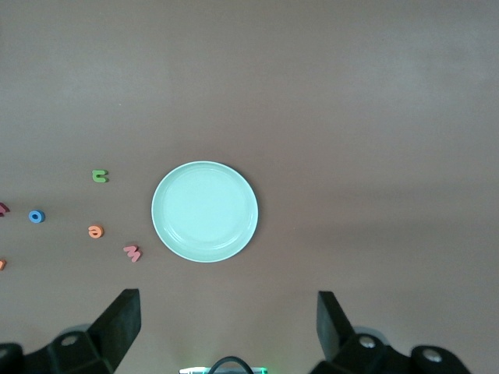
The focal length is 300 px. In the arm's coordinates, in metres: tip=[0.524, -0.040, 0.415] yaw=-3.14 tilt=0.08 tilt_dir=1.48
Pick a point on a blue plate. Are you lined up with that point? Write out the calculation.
Blue plate: at (205, 206)
Spot straight below the gripper: (244, 179)
Gap right in the picture ~ -0.077 m
Gap up in the picture ~ -0.057 m
Picture right, in the arm's axes = (cos(yaw), sin(yaw)) = (cos(-3.14), sin(-3.14)) = (-1.000, -0.002)
Picture up, in the arm's axes = (-sin(yaw), cos(yaw)) = (0.002, -1.000)
Move = gap right * picture right + gap up * picture up = -0.077 * (-1.000, -0.002) + (-0.057) * (0.002, -1.000) = (0.077, 0.057) m
New position = tip + move = (0.524, -0.040) + (0.077, 0.057) = (0.601, 0.017) m
Length of the move = sqrt(0.077**2 + 0.057**2) = 0.096 m
Lined up (within 0.02 m)? 0.096 >= 0.02, so no
